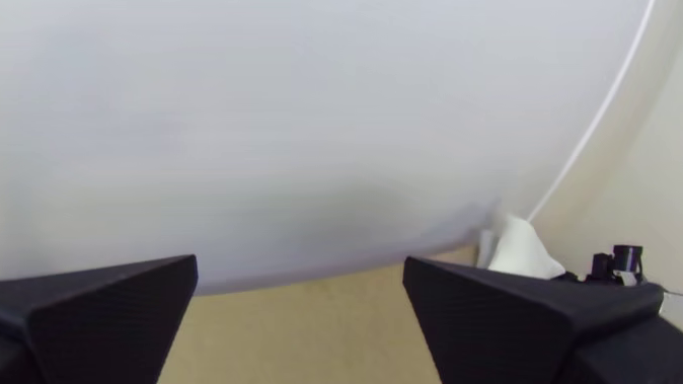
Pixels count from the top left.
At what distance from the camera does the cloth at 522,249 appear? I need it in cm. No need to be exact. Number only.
68
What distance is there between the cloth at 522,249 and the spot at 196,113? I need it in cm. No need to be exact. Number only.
68
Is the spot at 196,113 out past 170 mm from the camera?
yep
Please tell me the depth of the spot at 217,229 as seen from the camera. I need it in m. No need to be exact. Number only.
0.51
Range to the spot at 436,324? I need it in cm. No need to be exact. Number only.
9
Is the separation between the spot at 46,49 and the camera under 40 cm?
yep
